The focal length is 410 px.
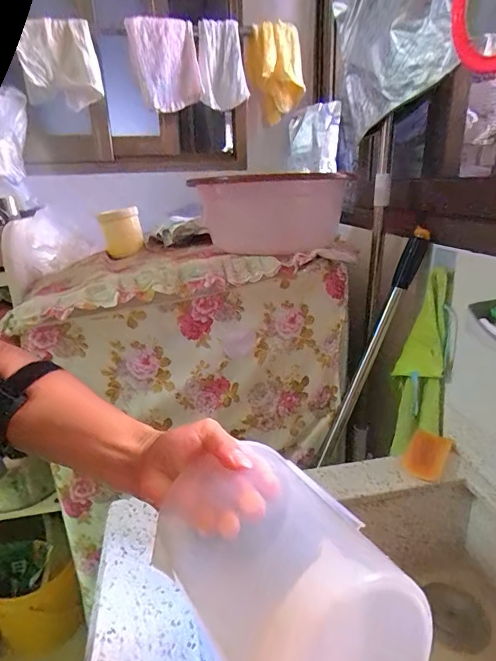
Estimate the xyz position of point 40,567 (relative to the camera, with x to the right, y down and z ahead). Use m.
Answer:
(-0.530, 0.604, 1.051)

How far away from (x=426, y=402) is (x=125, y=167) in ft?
3.106

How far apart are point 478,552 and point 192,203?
97.7 cm

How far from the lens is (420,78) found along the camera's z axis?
0.616 metres

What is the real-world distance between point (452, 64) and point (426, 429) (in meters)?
0.593

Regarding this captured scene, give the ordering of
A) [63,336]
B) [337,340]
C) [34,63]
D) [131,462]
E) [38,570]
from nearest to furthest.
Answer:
[131,462] < [63,336] < [337,340] < [34,63] < [38,570]

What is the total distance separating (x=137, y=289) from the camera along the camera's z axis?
0.651m

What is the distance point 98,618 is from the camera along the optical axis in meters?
0.455

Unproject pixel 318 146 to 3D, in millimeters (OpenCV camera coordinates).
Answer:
(177, -463, 1037)

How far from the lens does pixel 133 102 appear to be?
1.040 m

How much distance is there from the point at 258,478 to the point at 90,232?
1.106 metres

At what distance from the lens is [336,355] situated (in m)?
0.760

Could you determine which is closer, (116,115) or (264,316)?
(264,316)

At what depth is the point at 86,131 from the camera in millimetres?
1076

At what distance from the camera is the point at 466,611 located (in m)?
0.622

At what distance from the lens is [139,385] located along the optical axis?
0.703 meters

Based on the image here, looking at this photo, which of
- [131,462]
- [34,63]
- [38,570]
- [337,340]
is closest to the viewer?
[131,462]

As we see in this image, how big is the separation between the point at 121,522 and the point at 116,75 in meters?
1.016

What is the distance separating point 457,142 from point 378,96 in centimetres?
19.5

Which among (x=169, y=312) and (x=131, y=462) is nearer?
(x=131, y=462)

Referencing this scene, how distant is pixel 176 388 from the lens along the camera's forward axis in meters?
0.715

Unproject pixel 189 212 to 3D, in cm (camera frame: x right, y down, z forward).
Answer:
(-16.1, -32.4, 113.3)

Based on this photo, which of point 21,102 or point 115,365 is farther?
point 21,102
